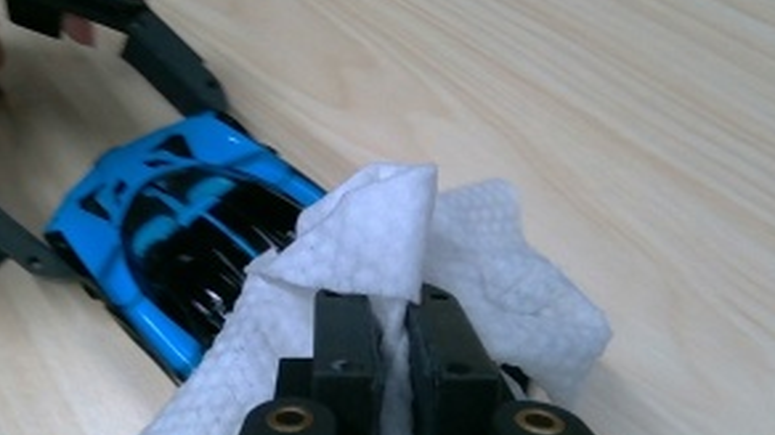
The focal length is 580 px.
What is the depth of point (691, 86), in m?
0.191
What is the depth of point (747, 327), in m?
0.147
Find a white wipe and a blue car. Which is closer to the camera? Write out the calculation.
White wipe: at (391, 237), depth ≈ 8.1 cm
Blue car: at (189, 200), depth ≈ 15.8 cm
Compare the depths: 8.1 < 15.8
Closer: white wipe
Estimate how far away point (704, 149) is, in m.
0.177
